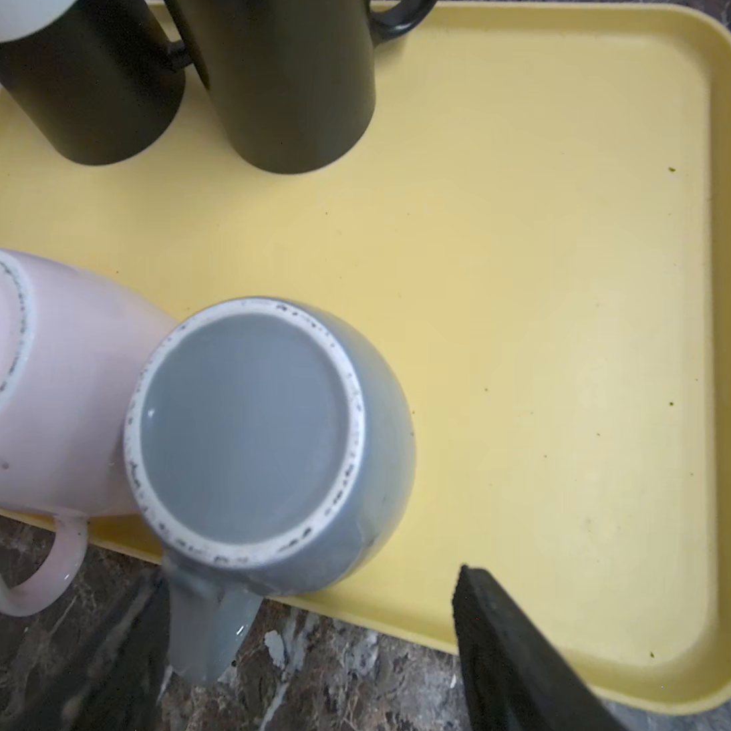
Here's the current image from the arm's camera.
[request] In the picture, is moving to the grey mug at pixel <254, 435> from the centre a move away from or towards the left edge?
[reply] Towards.
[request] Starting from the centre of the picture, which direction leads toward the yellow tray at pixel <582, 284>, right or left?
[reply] Right.
